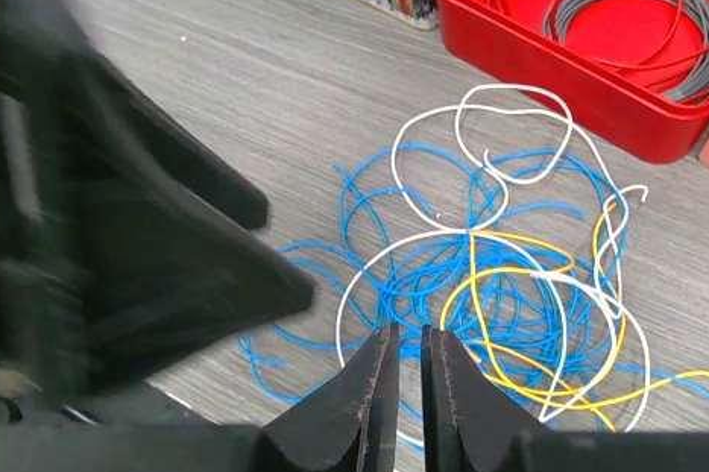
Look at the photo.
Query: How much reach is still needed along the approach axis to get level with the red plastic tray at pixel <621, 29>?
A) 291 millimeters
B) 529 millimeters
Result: A) 291 millimeters
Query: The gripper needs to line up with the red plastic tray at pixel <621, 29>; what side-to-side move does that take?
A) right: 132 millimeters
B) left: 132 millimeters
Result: A) right: 132 millimeters
